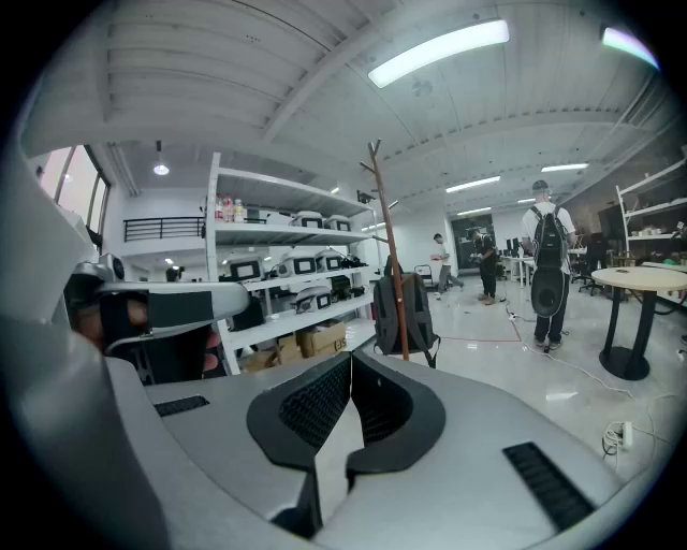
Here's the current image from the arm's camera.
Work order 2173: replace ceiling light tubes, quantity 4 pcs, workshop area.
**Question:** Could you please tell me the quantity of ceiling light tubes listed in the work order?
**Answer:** 4 pcs

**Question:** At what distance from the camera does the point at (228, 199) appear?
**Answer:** 0.87 m

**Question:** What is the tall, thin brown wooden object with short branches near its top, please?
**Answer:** A coat rack

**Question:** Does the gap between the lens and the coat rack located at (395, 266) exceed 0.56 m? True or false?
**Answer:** true

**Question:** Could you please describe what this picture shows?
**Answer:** A fisheye view from a gripper shows a bright workshop with white shelves of equipment, a wooden stand with a backpack, a round table and several people in the background.

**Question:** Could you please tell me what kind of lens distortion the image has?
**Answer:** Fisheye distortion, with dark rounded corners

